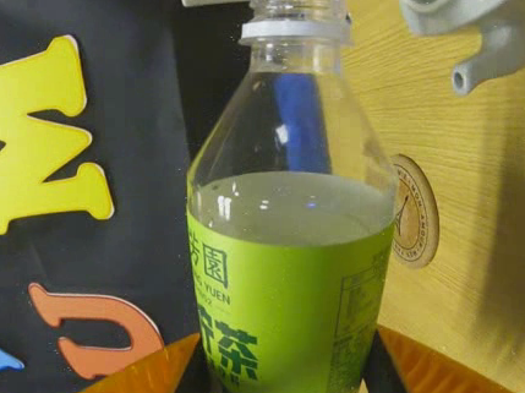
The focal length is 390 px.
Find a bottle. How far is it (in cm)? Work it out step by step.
Location: (289, 174)
Edges: (189, 227), (392, 227)
Apparent size = 392 - 189 = 203 px
Actual size ~ 5.2 cm
Depth = focal length * actual size / apparent size = 390 * 5.2 / 203 = 10.0 cm
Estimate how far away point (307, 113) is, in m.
0.10
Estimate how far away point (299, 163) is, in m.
0.09
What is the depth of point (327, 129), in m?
0.10
